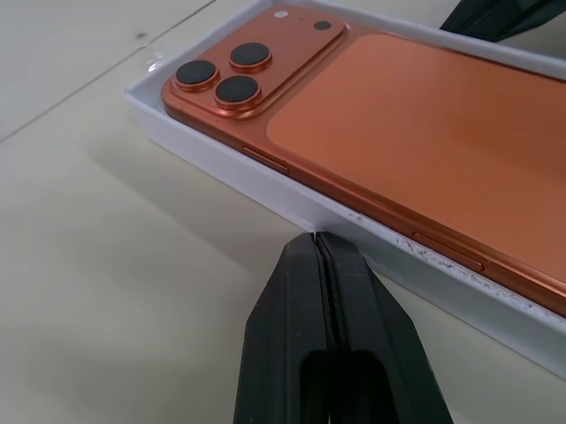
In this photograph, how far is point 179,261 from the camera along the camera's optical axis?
4.09 inches

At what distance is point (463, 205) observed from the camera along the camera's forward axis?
83mm

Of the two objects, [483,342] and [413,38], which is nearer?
[483,342]

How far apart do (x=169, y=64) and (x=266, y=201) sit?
7.1 centimetres

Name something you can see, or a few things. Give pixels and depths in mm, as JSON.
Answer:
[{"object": "white box", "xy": [265, 190], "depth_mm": 103}]

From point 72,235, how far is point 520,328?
129mm

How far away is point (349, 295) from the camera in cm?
6.5

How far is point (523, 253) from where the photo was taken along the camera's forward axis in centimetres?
7.5

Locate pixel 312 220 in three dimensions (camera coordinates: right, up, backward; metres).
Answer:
(0.008, -0.002, -0.096)

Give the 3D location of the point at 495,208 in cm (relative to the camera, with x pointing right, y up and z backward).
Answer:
(5.0, 0.1, -8.2)

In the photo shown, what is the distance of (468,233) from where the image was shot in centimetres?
7.8

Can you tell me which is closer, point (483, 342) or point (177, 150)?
point (483, 342)

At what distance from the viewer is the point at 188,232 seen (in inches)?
4.33

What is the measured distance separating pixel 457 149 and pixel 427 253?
33mm

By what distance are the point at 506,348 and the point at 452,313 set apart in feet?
0.047

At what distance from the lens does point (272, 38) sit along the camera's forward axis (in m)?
0.128

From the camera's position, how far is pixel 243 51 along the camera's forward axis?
120 millimetres

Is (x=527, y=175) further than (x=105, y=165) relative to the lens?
No
